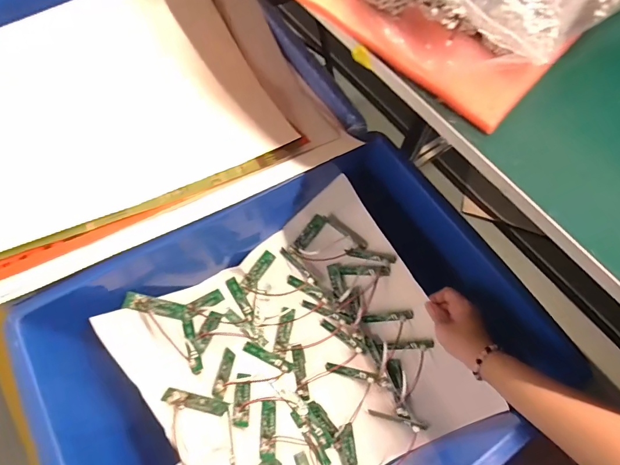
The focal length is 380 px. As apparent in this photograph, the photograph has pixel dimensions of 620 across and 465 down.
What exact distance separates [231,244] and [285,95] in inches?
10.36

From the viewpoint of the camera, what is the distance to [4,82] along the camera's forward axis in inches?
22.80

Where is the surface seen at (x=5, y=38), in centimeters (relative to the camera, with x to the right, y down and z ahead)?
(-49.0, -31.3, 61.3)

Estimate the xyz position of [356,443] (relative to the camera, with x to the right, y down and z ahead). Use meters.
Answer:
(0.069, 0.310, 0.559)

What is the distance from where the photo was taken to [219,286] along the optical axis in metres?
0.613

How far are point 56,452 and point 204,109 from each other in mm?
470

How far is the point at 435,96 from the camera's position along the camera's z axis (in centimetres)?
34.7

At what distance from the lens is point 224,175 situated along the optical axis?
516 mm

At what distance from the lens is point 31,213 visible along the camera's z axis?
49.4cm

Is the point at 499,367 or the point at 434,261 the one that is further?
the point at 434,261

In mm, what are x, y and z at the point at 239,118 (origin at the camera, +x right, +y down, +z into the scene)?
(-107, -173, 579)

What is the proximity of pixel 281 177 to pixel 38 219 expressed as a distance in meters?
0.318

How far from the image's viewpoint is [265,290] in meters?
0.615

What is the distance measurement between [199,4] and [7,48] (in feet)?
1.024

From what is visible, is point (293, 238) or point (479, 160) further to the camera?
point (293, 238)

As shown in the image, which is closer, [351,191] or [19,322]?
[19,322]

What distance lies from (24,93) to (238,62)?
328mm

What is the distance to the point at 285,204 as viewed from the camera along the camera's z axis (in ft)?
2.049

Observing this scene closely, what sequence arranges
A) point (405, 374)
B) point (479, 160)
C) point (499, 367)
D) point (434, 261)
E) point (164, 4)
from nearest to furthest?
point (479, 160) → point (499, 367) → point (405, 374) → point (434, 261) → point (164, 4)

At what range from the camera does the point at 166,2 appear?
646mm

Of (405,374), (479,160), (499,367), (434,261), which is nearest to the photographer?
(479,160)

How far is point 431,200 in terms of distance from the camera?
1.714ft

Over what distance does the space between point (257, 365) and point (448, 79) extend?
1.490 ft
